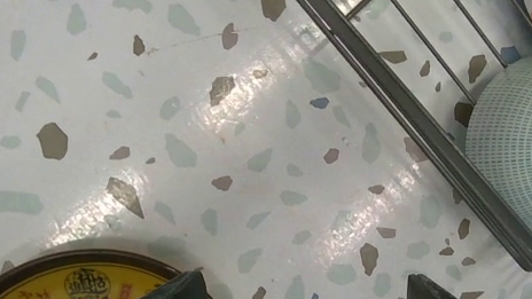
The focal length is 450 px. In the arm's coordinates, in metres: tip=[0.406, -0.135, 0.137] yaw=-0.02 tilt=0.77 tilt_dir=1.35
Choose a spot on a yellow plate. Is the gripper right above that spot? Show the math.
Yellow plate: at (53, 296)
Where the gripper would land: (271, 231)
Gap right in the picture ≈ -0.117 m
Gap up in the picture ≈ -0.031 m
Picture right, in the arm's axes = (cos(yaw), sin(yaw)) = (cos(-0.02), sin(-0.02)) = (1.000, -0.020)
Picture up, in the arm's axes = (-sin(yaw), cos(yaw)) = (0.020, 1.000)
Move = gap right · picture right + gap up · picture up = -0.117 · (1.000, -0.020) + (-0.031) · (0.020, 1.000) = (-0.118, -0.029) m
Goal = tip + move = (0.406, -0.135) + (-0.118, -0.029) = (0.288, -0.164) m
Length of the move = √((-0.118)² + (-0.029)²) = 0.122 m
Lined up (within 0.02 m)? 0.122 ≥ 0.02, so no
